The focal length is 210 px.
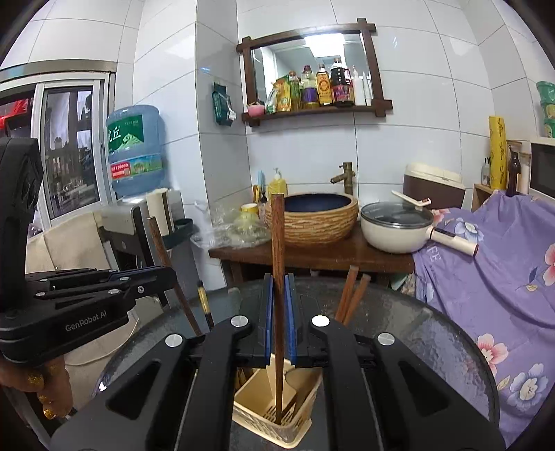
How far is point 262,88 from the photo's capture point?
1.017 meters

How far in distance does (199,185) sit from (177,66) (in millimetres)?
590

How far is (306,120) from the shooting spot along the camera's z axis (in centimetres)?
99.4

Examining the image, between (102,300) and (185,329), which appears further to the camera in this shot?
(185,329)

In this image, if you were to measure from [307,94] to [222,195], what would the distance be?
62.1 centimetres

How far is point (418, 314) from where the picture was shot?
0.381 metres

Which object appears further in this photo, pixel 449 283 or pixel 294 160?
pixel 294 160

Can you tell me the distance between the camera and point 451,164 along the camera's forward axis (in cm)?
79.4

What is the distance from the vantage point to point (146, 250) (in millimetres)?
725

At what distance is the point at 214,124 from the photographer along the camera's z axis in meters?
0.858

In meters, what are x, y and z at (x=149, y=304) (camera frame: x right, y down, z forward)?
(-0.604, 0.379, 0.825)

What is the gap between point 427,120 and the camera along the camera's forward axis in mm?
774

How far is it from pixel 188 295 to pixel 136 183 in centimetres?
59.1

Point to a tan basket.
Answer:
(276, 428)

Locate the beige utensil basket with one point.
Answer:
(298,430)

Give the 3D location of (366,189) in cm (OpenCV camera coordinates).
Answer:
(44.8, -17.2, 100.8)

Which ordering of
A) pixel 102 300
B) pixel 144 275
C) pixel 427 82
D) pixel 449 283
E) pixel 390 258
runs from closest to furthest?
1. pixel 102 300
2. pixel 144 275
3. pixel 449 283
4. pixel 390 258
5. pixel 427 82

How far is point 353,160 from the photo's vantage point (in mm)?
983

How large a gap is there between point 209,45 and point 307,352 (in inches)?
45.67
